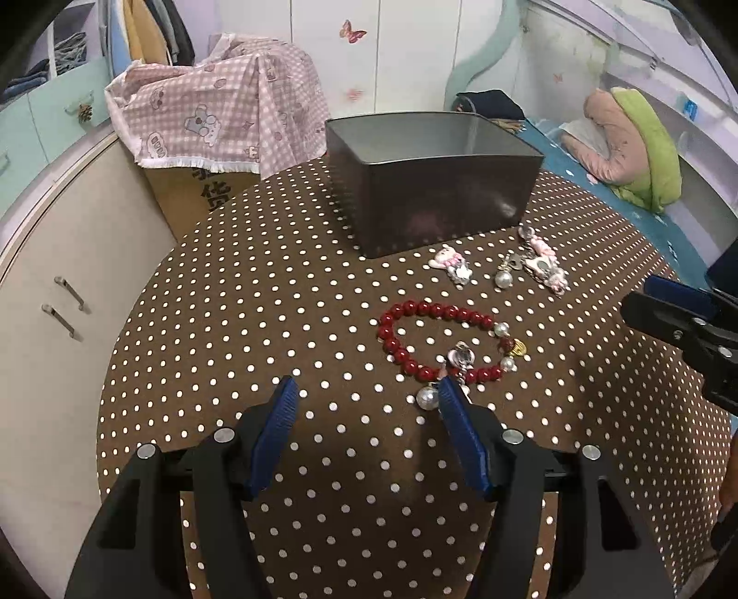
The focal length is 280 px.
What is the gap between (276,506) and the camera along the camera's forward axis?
0.331 feet

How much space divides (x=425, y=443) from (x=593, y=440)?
0.332ft

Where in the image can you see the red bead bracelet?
(443, 341)

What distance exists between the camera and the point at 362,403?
0.432ft

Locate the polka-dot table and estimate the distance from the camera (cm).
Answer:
(231, 323), 15.7 cm

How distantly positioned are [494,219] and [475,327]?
9.5 centimetres

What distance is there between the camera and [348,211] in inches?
7.85

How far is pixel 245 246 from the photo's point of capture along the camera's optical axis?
0.20m

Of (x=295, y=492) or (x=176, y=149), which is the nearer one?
(x=295, y=492)

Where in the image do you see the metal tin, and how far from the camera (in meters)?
(434, 184), 0.153 meters

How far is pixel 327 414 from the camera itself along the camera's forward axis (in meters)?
0.13

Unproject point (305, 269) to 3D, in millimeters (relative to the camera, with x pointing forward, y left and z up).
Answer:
(182, 42, 26)

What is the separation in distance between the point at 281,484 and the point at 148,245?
89.6 centimetres

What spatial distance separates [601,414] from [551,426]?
0.04 metres

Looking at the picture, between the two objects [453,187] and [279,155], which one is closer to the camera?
[453,187]

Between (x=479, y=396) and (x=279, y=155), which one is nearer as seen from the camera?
(x=479, y=396)

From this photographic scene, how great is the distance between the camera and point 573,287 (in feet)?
0.57

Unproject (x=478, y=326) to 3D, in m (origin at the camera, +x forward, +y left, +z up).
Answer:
(0.157, -0.062, -0.010)

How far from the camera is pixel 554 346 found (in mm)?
147

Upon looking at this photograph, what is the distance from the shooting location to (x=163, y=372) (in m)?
0.14
